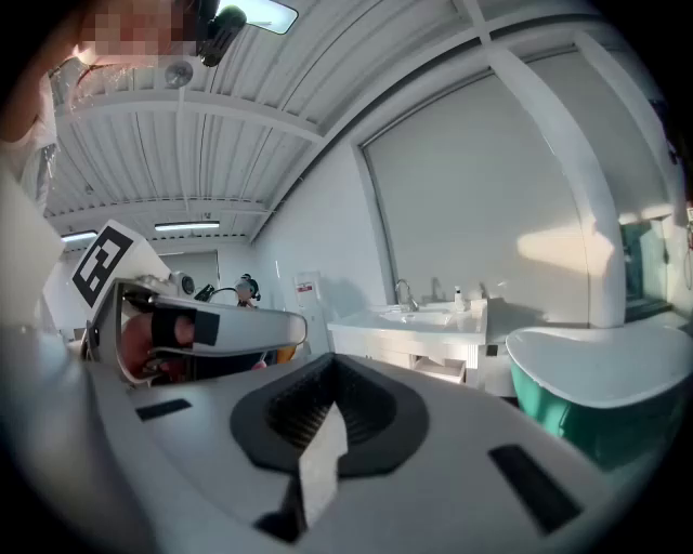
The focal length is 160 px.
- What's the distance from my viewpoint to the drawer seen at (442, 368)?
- 0.73 metres
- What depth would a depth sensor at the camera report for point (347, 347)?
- 1.14 metres
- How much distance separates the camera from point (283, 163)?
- 1.97 metres
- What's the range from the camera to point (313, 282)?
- 2.14 metres
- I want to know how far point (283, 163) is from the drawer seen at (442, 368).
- 2.78 metres
